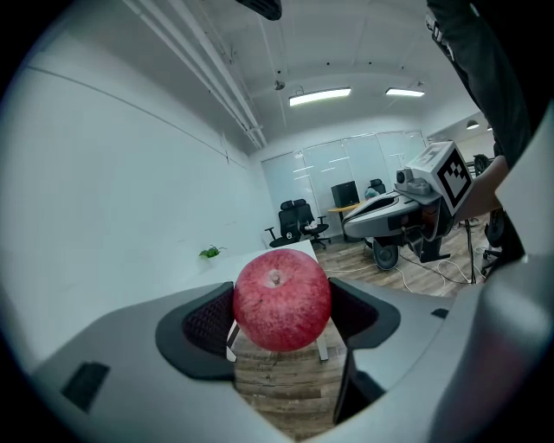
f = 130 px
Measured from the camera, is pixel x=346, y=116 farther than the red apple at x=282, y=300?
Yes.

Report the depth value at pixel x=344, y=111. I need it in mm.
Roughly 2738 mm.

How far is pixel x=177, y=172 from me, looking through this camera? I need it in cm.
Estimated at 95.8 cm.

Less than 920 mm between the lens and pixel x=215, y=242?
No.

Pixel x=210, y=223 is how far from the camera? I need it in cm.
I'd estimate 129.0 cm.

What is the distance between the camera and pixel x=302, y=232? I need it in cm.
Its depth is about 289.4 cm.

